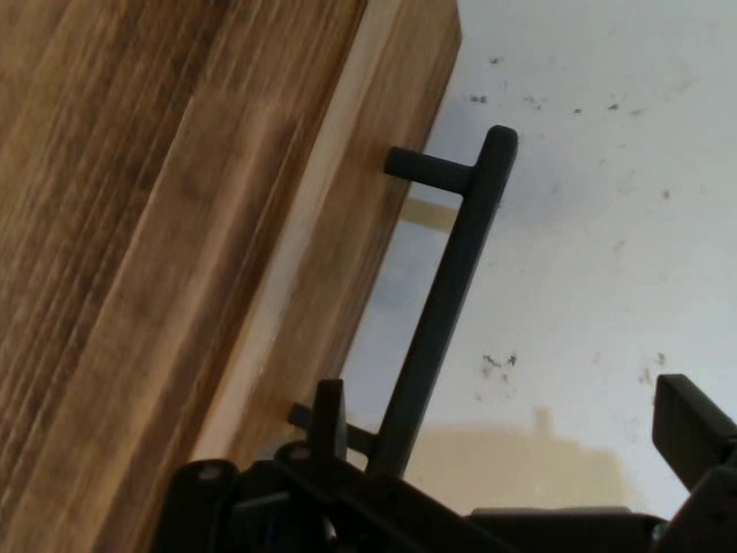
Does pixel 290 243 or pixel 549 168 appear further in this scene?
pixel 549 168

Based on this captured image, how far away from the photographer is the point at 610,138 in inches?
14.86

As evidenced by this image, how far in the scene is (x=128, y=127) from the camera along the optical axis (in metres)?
0.283

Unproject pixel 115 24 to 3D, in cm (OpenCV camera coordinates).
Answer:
(-10.7, -10.7, 29.8)

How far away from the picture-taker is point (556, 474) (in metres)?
0.341

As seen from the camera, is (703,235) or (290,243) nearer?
(290,243)

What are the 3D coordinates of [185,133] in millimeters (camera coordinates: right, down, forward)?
(-73, -57, 277)

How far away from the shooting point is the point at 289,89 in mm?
277

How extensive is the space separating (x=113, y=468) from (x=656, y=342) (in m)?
0.254

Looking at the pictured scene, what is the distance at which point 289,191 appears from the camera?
0.273 metres

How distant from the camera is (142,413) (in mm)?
256

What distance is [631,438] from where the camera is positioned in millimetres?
337

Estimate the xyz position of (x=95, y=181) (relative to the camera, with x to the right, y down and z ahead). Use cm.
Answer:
(-10.9, -3.8, 28.0)

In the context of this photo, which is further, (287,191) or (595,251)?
(595,251)

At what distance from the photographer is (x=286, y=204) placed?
272 millimetres

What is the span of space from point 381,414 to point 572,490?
102mm

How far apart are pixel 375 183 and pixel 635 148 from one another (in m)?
0.147

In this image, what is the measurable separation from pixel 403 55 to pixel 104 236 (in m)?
0.150

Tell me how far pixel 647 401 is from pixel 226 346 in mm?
206

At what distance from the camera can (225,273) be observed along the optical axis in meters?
0.265

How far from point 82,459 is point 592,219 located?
26.7 centimetres
